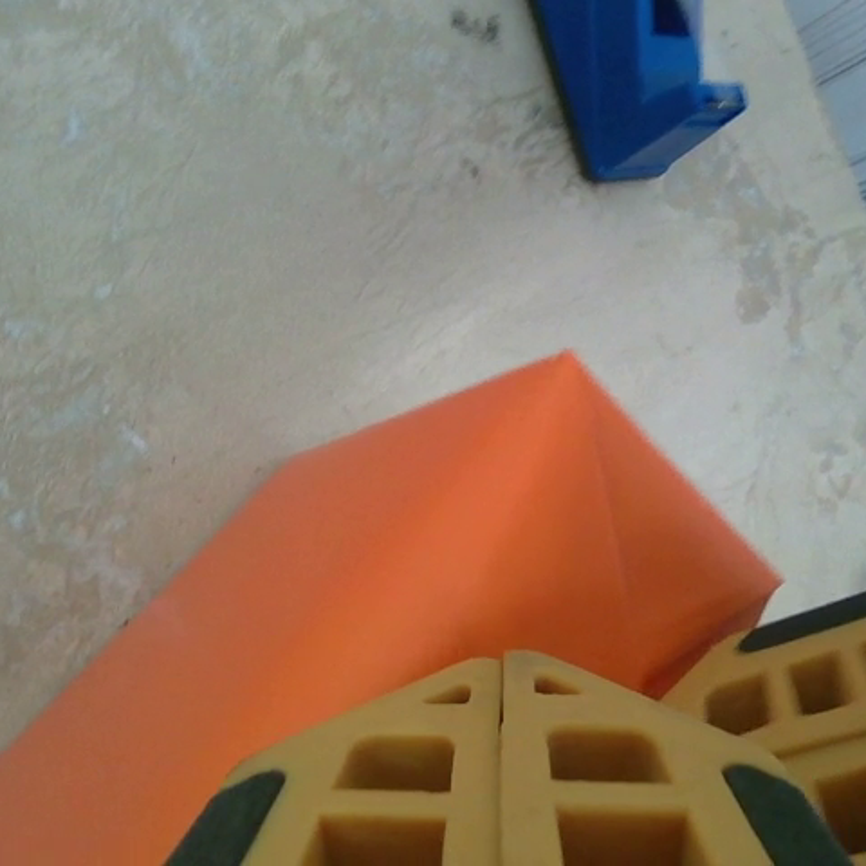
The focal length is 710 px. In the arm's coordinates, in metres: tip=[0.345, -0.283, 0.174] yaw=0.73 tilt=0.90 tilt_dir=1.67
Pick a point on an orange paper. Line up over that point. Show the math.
Orange paper: pixel (491, 522)
Where the gripper would land: (195, 630)
Gap right in the image: about -0.001 m
Gap up in the image: about 0.022 m
Image right, in the arm's axes = (cos(yaw), sin(yaw)) = (cos(0.73), sin(0.73)) = (0.745, 0.667)
Image up, in the arm's axes = (-sin(yaw), cos(yaw)) = (-0.667, 0.745)
Move = gap right * image right + gap up * image up = -0.001 * (0.745, 0.667) + 0.022 * (-0.667, 0.745) = (-0.015, 0.016) m
New position = tip + move = (0.345, -0.283) + (-0.015, 0.016) = (0.330, -0.267) m
Length of the move = sqrt((-0.015)^2 + 0.016^2) = 0.022 m
Lined up already (within 0.02 m)? 0.022 >= 0.02, so no
